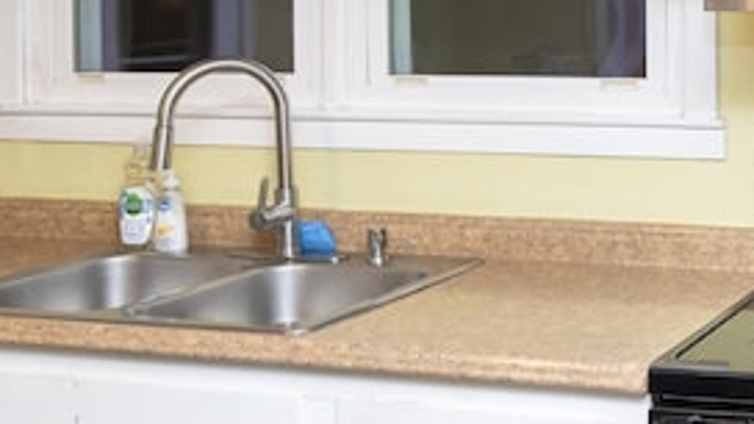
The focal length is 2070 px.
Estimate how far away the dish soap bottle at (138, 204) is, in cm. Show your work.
Opposite edges: (135, 146), (135, 249)
Real span ≈ 18.8 cm
Span in the image = 249 - 146 = 103 px
Distance = focal length · real span / span in the image = 2070 · 18.8 / 103 = 377.8 cm
